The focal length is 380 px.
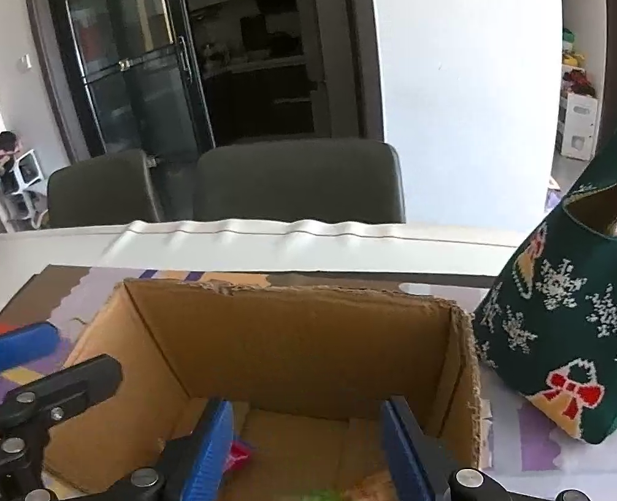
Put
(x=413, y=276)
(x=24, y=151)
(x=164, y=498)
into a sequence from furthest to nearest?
(x=24, y=151) → (x=413, y=276) → (x=164, y=498)

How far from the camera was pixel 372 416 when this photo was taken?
277 mm

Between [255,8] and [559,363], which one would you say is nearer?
[559,363]

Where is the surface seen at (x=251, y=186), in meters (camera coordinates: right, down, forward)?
(-0.097, -0.111, 0.643)

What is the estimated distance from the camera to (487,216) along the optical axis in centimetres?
129.2

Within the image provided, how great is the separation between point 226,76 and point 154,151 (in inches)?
73.59

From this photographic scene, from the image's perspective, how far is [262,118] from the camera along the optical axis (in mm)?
3332

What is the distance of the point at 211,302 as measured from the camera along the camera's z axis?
0.784 ft

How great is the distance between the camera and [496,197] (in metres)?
1.240

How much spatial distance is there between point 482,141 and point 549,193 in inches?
29.89

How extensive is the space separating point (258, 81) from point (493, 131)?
8.373 feet

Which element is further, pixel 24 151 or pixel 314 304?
pixel 24 151

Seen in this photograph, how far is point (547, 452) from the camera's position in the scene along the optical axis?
237mm

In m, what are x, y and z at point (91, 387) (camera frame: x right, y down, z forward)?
(-0.084, 0.050, 0.122)

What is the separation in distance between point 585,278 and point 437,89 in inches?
41.95

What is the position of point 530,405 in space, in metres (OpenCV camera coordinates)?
(0.204, 0.133, 0.279)

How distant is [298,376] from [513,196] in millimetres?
1245

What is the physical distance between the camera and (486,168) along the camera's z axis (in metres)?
1.193

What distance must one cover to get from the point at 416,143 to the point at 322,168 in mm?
737

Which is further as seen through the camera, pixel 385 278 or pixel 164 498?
pixel 385 278

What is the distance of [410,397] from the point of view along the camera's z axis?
24.9cm

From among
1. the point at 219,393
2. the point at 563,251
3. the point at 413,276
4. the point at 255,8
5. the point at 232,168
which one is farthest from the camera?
the point at 255,8

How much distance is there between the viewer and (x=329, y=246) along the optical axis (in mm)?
540
